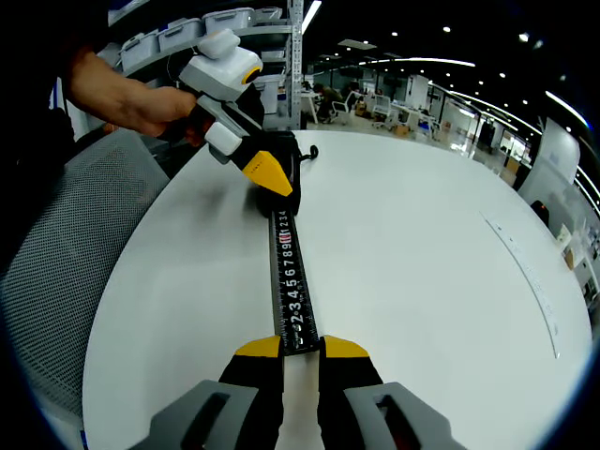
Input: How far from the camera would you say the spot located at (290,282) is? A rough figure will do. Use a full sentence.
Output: The depth of the spot located at (290,282) is 142mm.
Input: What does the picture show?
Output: A gripper with yellow-tipped fingers reaches toward the end of a black tape measure on a white table, while a hand holds another gripper at the tape's far end in an office-like room.
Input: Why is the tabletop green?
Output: The tabletop isn't green; it is white.
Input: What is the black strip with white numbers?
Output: It is the pulled-out blade of a tape measure.
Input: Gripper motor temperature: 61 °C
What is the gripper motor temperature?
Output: The gripper motor temperature is 61 °C.
